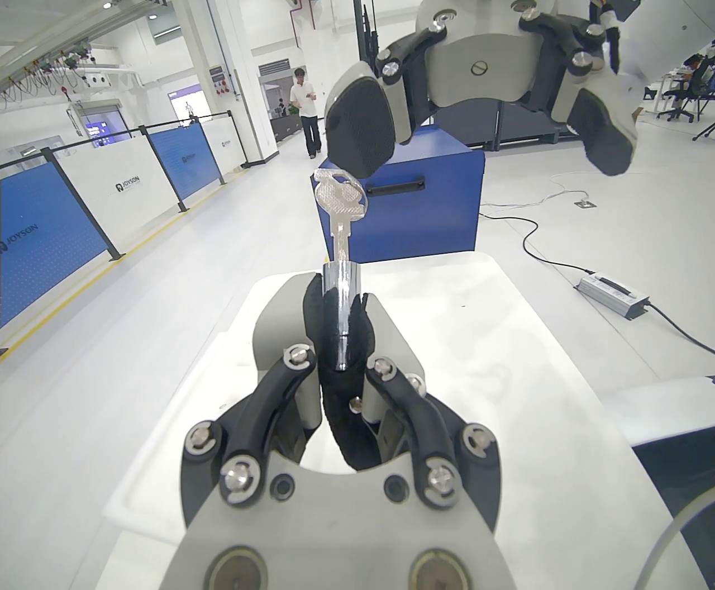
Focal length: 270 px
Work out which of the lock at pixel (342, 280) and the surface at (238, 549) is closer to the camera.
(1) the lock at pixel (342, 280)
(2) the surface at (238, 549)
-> (2)
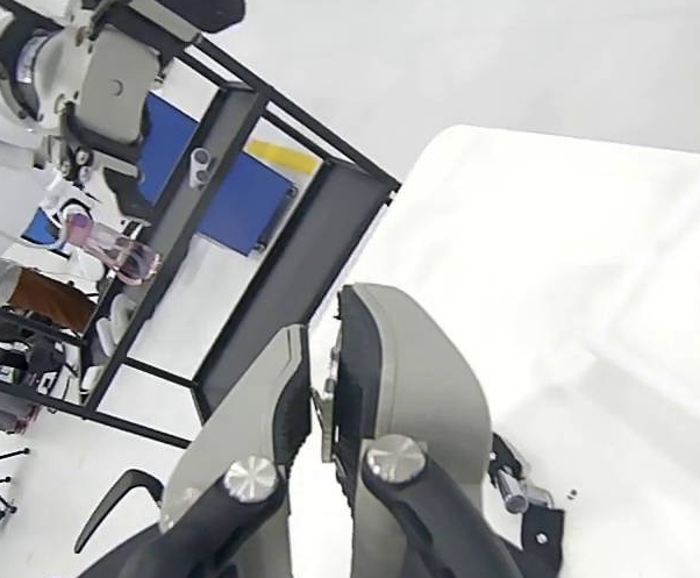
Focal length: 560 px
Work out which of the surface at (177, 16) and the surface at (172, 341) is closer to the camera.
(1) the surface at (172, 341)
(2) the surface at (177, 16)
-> (2)
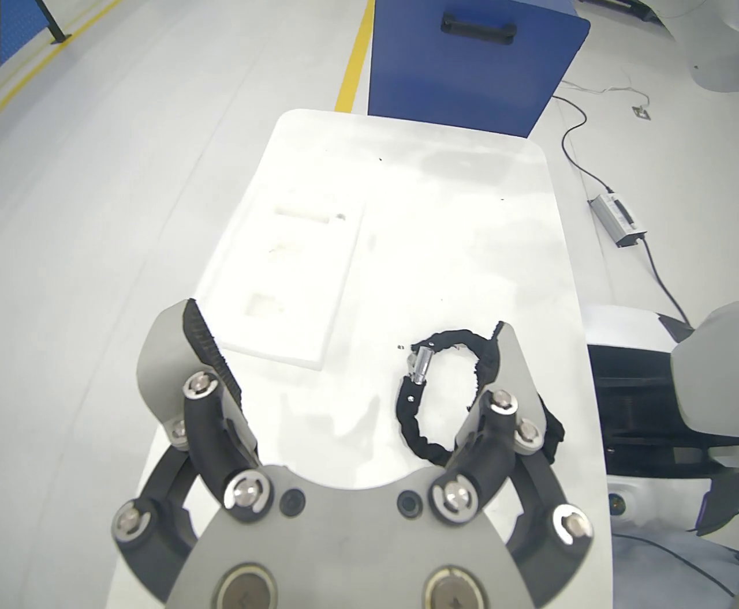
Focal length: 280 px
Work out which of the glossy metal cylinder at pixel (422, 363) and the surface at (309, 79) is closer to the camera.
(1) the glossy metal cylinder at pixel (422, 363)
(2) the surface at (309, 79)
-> (1)
